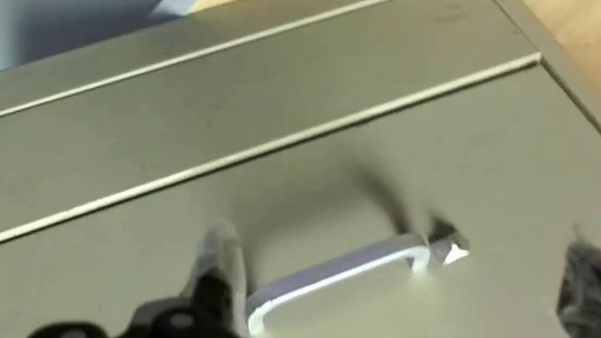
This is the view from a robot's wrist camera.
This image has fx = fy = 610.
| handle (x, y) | (345, 270) |
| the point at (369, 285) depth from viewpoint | 11.8 inches |
